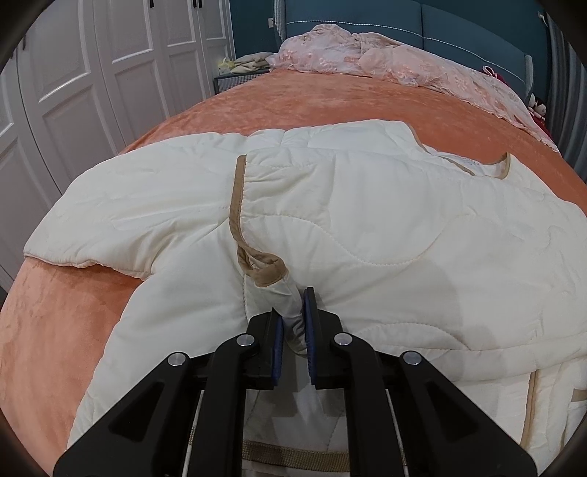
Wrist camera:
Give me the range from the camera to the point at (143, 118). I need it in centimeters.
82.0 centimeters

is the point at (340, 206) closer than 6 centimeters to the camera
no

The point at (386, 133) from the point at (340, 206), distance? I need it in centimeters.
15.9 centimeters

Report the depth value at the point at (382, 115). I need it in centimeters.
35.6 centimeters

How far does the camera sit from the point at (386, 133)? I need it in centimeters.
22.8 centimeters

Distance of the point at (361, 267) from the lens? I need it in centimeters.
11.6 centimeters

